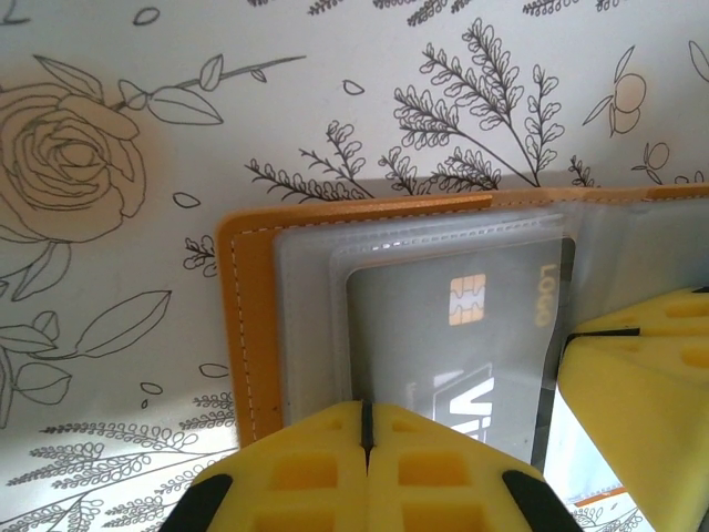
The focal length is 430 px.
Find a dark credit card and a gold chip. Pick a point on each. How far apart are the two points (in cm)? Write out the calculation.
Dark credit card: at (443, 345), depth ≈ 9.6 cm
Gold chip: at (471, 297), depth ≈ 9.5 cm
Gap across the image ≈ 1.2 cm
Depth gap = 9.6 - 9.5 = 0.1 cm
Straight-line distance = √(gap across the image² + depth gap²) = √(1.2² + 0.1²) = 1.2 cm
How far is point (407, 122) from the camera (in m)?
0.087
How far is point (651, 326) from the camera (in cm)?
9.9
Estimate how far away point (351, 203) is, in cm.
8.8
